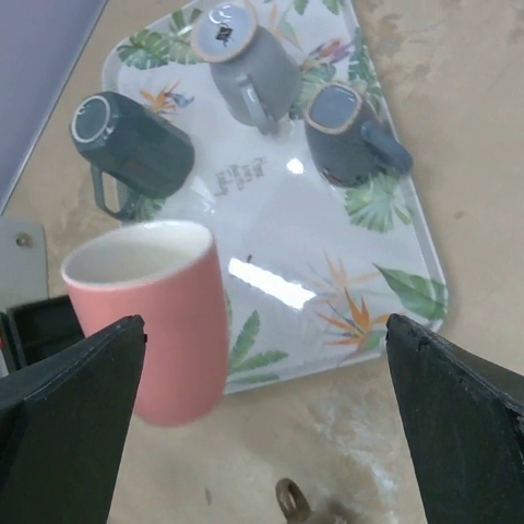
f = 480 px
Along the approach direction, how far is the tray seen at <326, 248> past the fingertips in centimetres? 23.7
How far does the tray seen at <326, 248> sit to either side of the jaws in centimetres? Positive means left. -5.9
Still short of the pale grey mug seen at <252, 66> after the jaws advance 20cm straight ahead? yes
